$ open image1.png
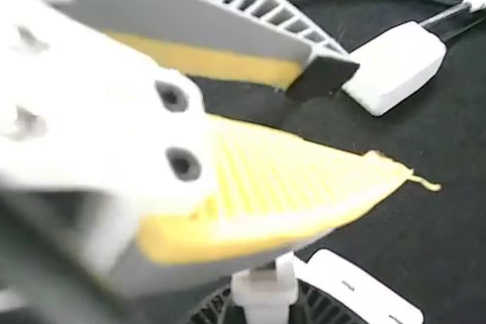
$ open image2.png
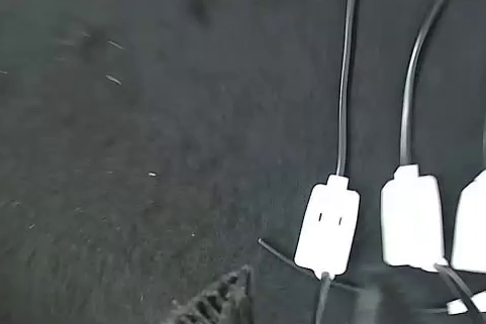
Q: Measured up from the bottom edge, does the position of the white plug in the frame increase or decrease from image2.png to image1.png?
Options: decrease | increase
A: increase
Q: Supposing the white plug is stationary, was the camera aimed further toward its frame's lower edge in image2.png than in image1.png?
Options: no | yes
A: no
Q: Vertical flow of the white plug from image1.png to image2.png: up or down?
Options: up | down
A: down
